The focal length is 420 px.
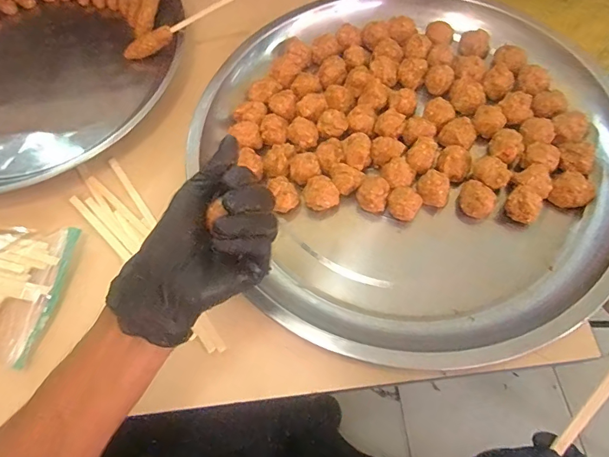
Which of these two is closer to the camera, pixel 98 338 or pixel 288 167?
pixel 98 338

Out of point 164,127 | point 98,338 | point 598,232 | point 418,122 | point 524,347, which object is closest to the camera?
point 98,338

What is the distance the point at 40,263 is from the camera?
1.500 ft

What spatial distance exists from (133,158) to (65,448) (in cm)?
33.5

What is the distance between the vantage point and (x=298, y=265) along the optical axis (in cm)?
70.9

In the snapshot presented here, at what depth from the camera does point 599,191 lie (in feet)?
1.398

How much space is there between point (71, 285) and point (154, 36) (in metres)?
0.343

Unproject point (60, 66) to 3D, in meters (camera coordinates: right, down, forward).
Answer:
(-0.347, -0.231, 0.598)

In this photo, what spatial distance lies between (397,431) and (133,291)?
0.920 metres

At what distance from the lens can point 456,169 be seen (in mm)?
456

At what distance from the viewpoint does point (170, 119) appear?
1.783 ft

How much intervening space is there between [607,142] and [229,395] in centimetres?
47.7

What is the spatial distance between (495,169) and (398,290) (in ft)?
1.034

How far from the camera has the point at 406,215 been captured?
1.445 ft

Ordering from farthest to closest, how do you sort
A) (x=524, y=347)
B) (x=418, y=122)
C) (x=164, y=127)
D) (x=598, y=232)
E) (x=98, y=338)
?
(x=164, y=127) → (x=418, y=122) → (x=598, y=232) → (x=524, y=347) → (x=98, y=338)

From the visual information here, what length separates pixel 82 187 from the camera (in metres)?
0.510

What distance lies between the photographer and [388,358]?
0.393 meters

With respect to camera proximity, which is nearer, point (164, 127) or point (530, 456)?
point (530, 456)

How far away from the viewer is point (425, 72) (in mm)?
510

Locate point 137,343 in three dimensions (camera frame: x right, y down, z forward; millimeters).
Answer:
(-115, 80, 296)

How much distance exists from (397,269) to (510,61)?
1.175 feet

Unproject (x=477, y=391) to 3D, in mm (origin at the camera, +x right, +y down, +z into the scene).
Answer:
(400, 375, 964)

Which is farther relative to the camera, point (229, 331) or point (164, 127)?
point (164, 127)
